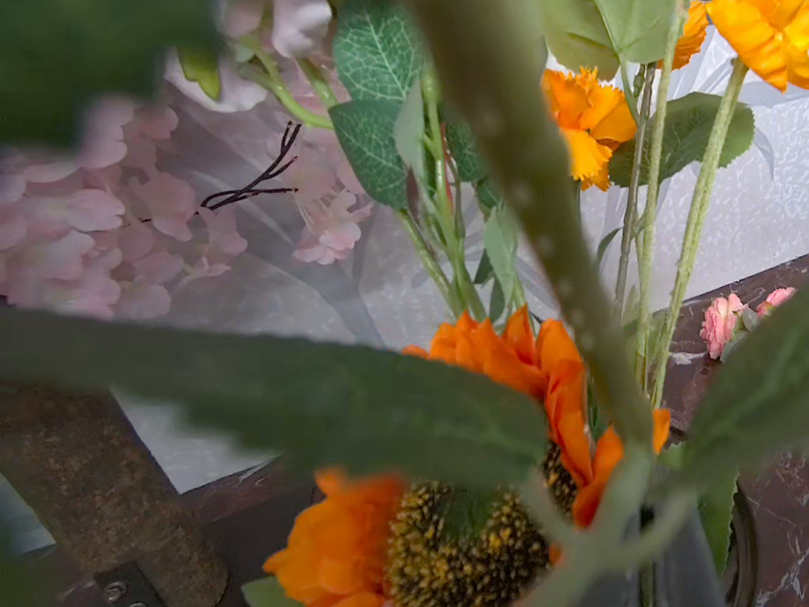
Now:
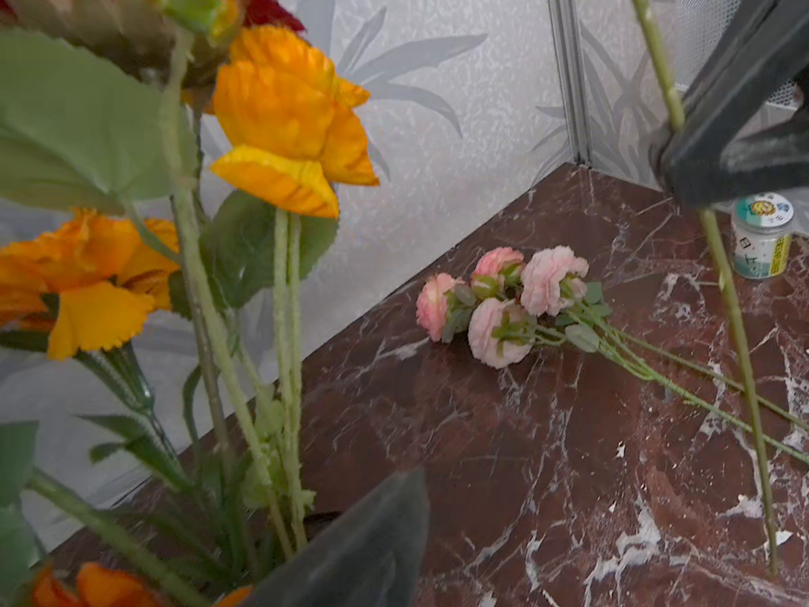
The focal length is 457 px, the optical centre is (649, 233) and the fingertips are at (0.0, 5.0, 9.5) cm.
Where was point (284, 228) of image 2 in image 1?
[724, 112]
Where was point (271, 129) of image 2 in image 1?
out of view
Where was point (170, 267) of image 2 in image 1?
[623, 137]
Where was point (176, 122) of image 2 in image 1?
out of view
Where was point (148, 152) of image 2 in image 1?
[653, 15]
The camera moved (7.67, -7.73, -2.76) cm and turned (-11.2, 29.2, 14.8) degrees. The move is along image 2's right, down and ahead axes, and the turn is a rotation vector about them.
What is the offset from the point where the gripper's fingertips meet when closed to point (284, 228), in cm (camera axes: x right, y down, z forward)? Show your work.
In image 1: (724, 112)
Lens distortion: small
With the camera's turn undone = (724, 112) rotated by (11.2, -29.2, -14.8) degrees = (429, 11)
Parallax in y = 11 - 228 = -217 px
Pixels from centre = 11 - 233 = -222 px
Depth = (focal length * move down - pixels from centre * move ahead) / parallax = (457 * (-7.73) - (-222) * (-2.76)) / (-217) = (-3532.61 - 612.72) / (-217) = -4145.33 / (-217) = 19.1 cm
Right of the camera = (x - centre x) * depth / focal length = (284 - 649) * 19.1 / 457 = -15.3 cm
Down from the camera = (y - centre y) * depth / focal length = (228 - 233) * 19.1 / 457 = -0.2 cm
Offset = (right, down, depth) - fingertips = (-15.3, -0.2, 19.1) - (0.0, 5.0, 9.5) = (-15.3, -5.2, 9.6) cm
If I closed now, would that point be between the fingertips? no
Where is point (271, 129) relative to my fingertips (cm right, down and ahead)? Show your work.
In image 1: out of view, so can't triangulate
Estimated depth: about 16.5 cm
Right of the camera: about -13.7 cm
Down from the camera: about -3.5 cm
Offset = (right, down, depth) - fingertips = (-13.7, -3.5, 16.5) - (0.0, 5.0, 9.5) = (-13.7, -8.5, 7.0) cm
If I closed now, would that point be between the fingertips? no
